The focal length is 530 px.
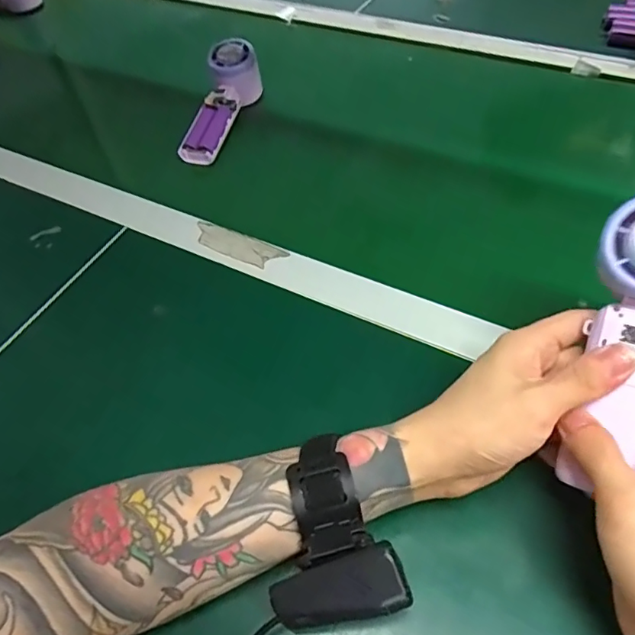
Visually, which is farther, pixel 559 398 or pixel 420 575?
pixel 420 575

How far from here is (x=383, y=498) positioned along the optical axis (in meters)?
0.30

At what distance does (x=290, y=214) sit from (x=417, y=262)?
0.26m

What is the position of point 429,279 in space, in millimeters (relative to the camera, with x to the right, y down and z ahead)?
(201, -68, 949)

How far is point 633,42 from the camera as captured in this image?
0.62 metres

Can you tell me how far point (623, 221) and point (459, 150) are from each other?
682 mm

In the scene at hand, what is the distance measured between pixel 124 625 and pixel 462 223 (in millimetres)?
826

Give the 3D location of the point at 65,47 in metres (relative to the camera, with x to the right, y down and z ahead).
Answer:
(-0.442, -0.473, 0.925)

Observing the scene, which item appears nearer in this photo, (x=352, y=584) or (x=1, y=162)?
(x=352, y=584)

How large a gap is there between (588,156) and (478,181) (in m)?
0.18

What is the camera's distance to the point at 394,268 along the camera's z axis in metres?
0.93

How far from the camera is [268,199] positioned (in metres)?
0.81

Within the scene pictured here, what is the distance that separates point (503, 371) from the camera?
0.29 meters

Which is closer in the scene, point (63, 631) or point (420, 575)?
point (63, 631)

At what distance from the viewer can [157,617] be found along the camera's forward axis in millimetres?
284

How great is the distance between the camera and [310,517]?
286 millimetres

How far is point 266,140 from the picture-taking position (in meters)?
0.76

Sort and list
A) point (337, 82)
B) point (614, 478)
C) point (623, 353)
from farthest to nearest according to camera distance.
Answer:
1. point (337, 82)
2. point (623, 353)
3. point (614, 478)

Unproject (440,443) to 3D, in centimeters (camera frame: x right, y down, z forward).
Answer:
(6.7, 6.8, 28.7)

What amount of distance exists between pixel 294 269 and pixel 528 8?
22.07 inches

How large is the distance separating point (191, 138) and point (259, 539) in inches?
17.00

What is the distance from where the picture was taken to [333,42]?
0.75 m

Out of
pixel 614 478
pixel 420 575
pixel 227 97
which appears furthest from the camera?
pixel 227 97
